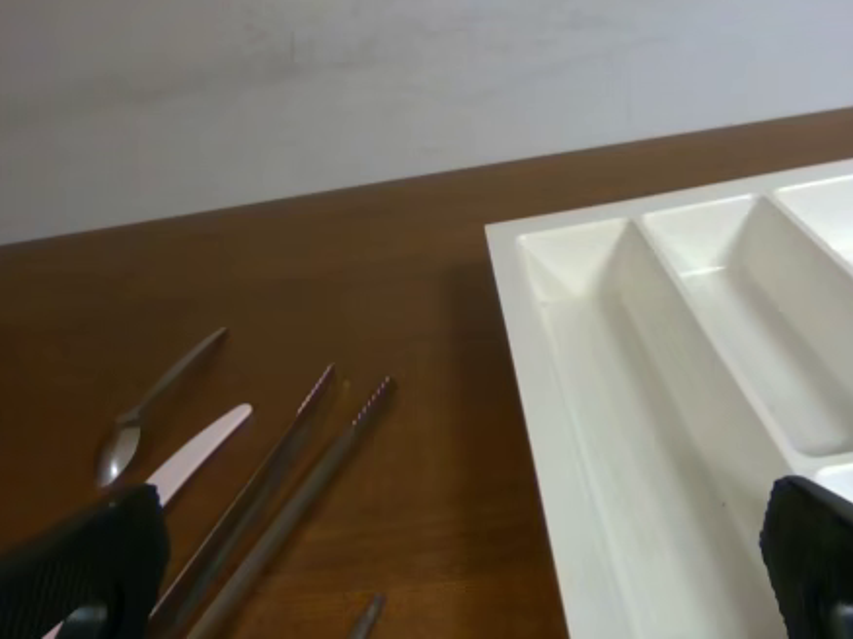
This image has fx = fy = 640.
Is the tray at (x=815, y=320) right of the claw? Yes.
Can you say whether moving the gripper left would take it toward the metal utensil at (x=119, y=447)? Yes.
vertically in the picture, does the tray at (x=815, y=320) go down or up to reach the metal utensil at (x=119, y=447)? Down.
